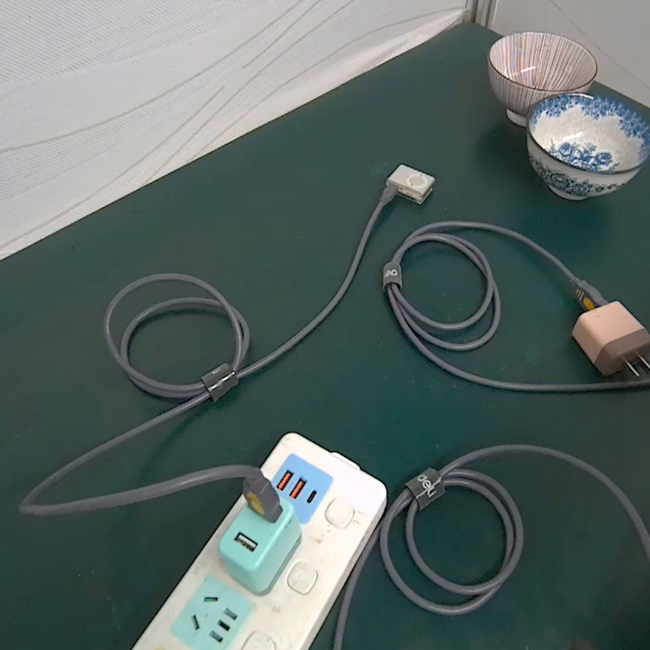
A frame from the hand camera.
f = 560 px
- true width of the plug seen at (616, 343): 4.6 centimetres.
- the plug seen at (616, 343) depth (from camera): 42.1 centimetres.
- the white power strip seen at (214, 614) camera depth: 30.6 centimetres.
